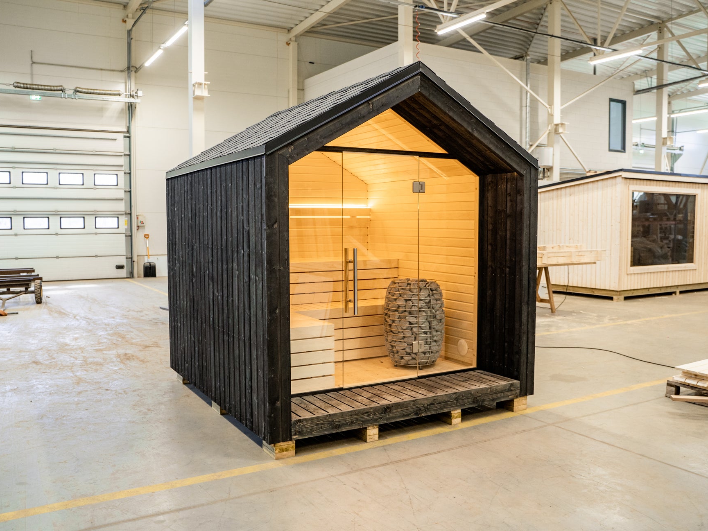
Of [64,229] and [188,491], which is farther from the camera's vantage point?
[64,229]

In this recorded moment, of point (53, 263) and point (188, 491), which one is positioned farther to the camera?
point (53, 263)

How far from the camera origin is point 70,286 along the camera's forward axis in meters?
17.5

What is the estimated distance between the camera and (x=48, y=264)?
62.3 ft

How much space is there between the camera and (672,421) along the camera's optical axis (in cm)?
565

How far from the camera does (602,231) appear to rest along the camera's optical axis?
1390cm

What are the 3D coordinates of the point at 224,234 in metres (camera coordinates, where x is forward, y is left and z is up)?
(5.28, 1.20, 0.29)

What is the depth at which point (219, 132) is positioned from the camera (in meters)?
21.0

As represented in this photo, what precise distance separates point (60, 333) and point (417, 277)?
7.11 meters

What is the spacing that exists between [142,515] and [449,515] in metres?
2.01

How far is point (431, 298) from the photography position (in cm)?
617

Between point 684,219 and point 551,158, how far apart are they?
5.49 meters

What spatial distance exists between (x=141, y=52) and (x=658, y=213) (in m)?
17.1

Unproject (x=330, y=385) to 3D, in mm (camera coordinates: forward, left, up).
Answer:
(5531, 231, -1159)

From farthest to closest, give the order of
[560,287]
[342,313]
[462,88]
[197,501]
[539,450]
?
[462,88] → [560,287] → [342,313] → [539,450] → [197,501]

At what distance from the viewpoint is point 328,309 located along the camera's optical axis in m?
5.63

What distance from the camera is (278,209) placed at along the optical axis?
4.49 m

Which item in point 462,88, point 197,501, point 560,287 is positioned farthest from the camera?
point 462,88

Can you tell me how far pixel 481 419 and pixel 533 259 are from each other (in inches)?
67.4

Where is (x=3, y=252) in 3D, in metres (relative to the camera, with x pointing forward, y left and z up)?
(18.31, 11.43, 0.43)

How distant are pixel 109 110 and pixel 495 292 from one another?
698 inches

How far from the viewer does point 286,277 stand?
15.0 ft

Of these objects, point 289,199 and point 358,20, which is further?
point 358,20
